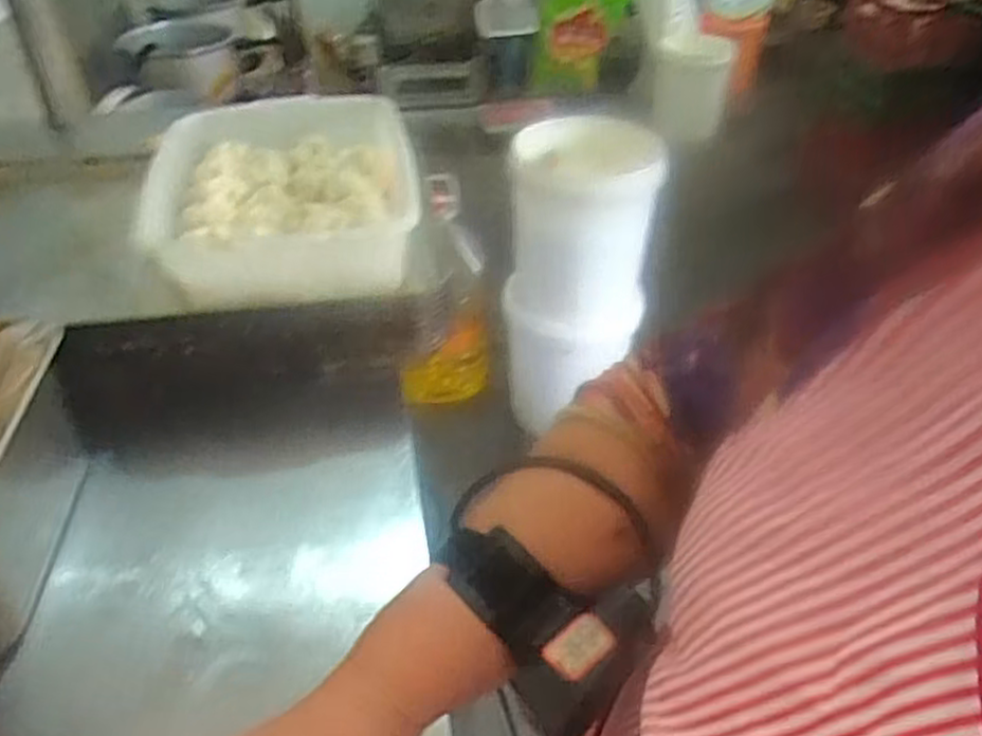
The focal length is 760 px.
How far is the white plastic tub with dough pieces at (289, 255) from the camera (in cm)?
85.5
